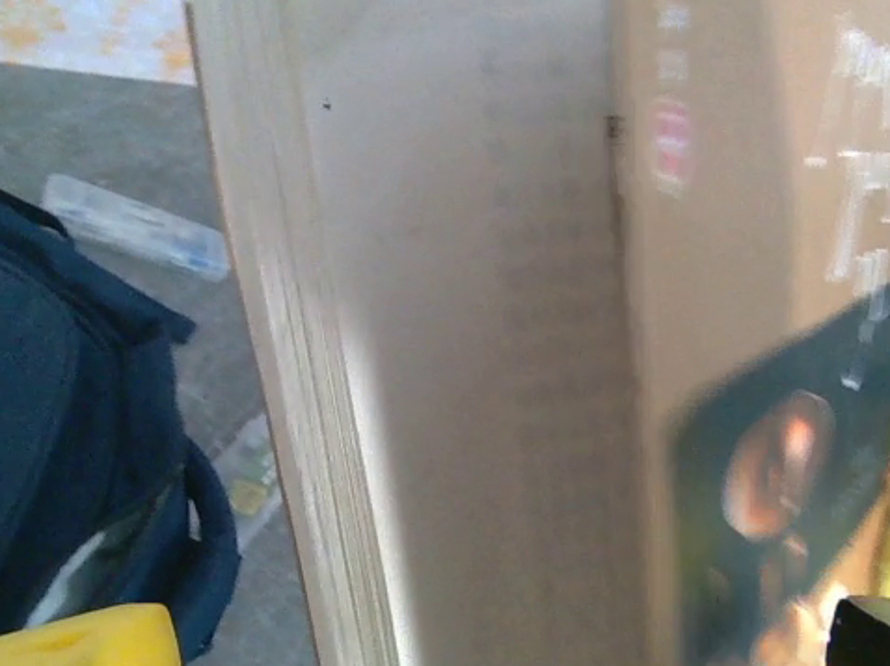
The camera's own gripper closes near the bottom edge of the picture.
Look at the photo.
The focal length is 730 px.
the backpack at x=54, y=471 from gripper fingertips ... 287 millimeters
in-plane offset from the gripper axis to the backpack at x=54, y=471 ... left by 190 millimeters and down by 104 millimeters
